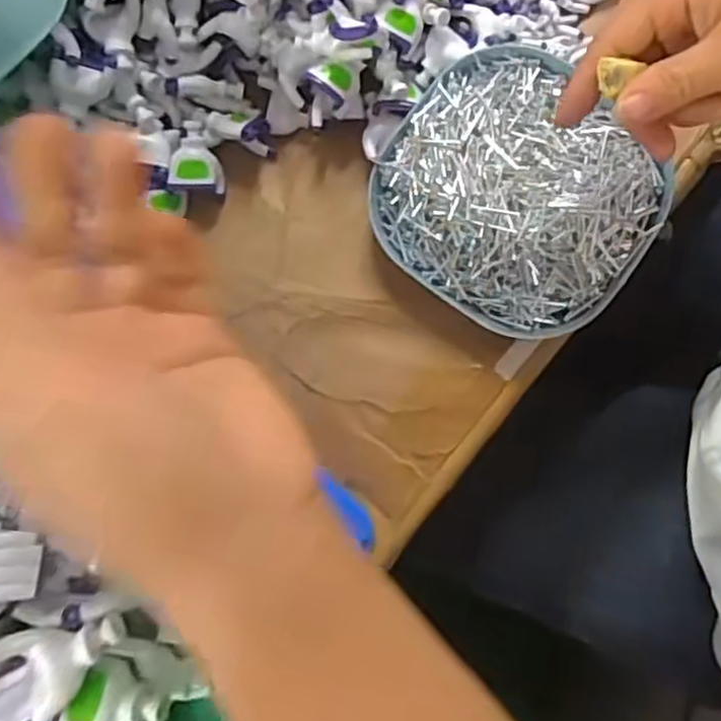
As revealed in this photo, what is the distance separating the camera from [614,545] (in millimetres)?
475

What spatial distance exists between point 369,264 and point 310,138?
84 mm

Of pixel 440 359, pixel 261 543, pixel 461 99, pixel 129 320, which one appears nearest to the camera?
pixel 261 543

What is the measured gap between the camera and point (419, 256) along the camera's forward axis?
0.382m

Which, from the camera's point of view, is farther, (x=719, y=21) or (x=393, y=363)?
(x=393, y=363)

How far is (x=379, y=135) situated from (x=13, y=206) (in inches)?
9.05

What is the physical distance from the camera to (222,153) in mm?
416

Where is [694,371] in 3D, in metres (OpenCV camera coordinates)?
(0.253, 0.007, 0.531)

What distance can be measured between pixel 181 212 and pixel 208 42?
0.097 metres

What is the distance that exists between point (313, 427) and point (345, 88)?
0.185 metres

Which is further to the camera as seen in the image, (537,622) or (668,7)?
(537,622)

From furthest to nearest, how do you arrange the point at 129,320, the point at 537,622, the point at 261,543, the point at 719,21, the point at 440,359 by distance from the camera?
the point at 537,622 > the point at 440,359 > the point at 719,21 > the point at 129,320 > the point at 261,543

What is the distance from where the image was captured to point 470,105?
0.357 meters

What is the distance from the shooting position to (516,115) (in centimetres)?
35.9

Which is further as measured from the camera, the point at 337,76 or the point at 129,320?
the point at 337,76

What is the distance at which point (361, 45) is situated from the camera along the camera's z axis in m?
0.348

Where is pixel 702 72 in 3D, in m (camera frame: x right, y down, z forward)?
(0.133, -0.111, 0.251)

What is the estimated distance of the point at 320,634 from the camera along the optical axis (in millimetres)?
199

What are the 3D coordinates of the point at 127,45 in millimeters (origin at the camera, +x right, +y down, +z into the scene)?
(-123, -168, 372)

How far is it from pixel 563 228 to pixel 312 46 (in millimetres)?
165

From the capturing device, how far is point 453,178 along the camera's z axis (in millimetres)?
354

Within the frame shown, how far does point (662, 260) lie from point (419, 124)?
0.192m

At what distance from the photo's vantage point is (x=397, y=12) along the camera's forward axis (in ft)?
1.170
